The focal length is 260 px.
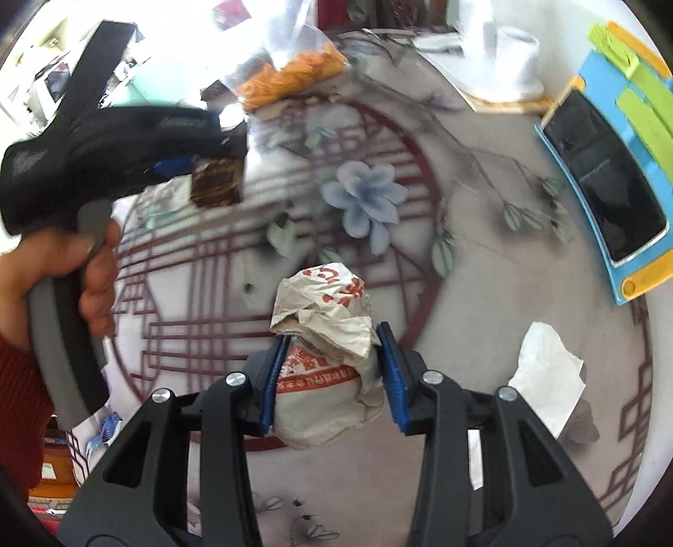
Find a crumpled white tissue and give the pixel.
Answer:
[547, 379]

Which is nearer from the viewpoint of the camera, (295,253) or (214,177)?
(214,177)

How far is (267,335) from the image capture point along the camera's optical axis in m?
0.189

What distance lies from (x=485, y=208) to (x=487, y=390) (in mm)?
142

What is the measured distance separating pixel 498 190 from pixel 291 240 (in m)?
0.187

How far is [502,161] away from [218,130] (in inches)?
9.43

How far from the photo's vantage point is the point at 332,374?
87 millimetres

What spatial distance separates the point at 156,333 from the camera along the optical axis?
21.5 centimetres

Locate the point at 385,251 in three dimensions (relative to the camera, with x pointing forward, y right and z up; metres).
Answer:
(0.192, 0.038, 0.009)

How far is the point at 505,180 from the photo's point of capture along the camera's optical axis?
0.190m

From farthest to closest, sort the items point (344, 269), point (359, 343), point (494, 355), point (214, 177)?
point (214, 177) → point (494, 355) → point (344, 269) → point (359, 343)

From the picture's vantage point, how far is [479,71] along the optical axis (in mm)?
231

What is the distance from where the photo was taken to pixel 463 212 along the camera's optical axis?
189 mm

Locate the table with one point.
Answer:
[484,294]

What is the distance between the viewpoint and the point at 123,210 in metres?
0.321

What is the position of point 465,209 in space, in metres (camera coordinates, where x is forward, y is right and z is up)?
(0.189, 0.107, 0.044)

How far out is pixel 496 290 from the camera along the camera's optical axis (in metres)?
0.161

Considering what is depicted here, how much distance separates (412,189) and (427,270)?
73 millimetres

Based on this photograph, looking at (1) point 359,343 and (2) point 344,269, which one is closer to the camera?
(1) point 359,343
